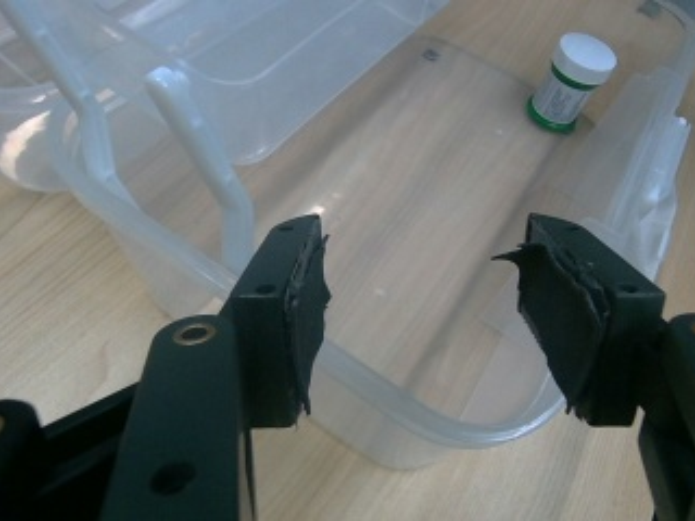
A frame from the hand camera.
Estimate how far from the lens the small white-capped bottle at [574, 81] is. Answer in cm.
30.2 cm
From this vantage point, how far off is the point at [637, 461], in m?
0.222 m
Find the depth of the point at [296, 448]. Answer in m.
0.213 m
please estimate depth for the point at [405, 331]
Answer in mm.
246 mm
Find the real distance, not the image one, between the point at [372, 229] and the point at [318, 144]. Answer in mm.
73 mm
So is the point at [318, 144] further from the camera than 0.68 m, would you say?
no
